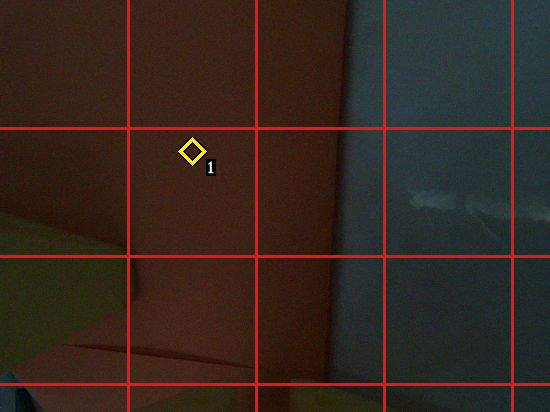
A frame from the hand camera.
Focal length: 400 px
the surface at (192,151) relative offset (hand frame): left: 2 centimetres / up: 5 centimetres / forward: 4 centimetres
